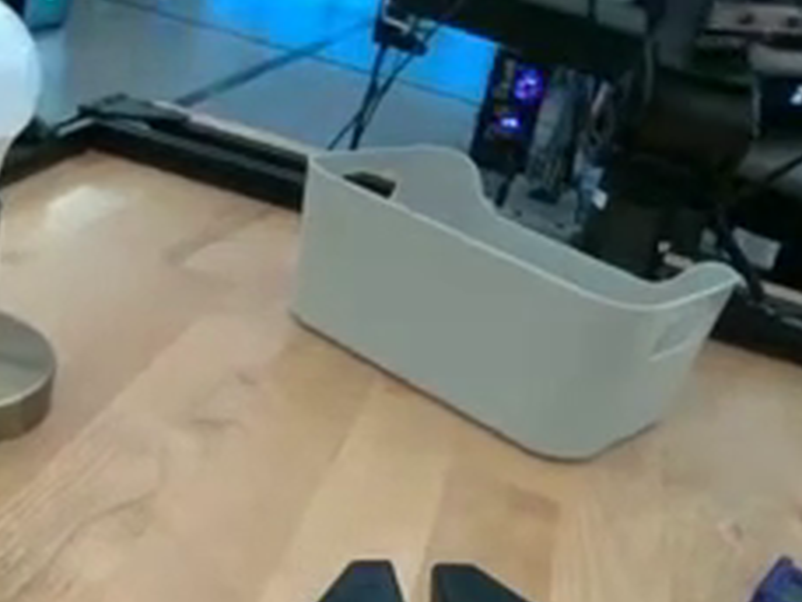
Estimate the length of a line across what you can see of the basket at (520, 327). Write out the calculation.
Real size ≈ 20.2 cm
Edges: (304, 221), (681, 381)
Size in the image = √((681 − 304)² + (381 − 221)²) = 410 px
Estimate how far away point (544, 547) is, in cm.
45.3
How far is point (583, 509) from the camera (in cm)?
48.8
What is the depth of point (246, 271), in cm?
64.6
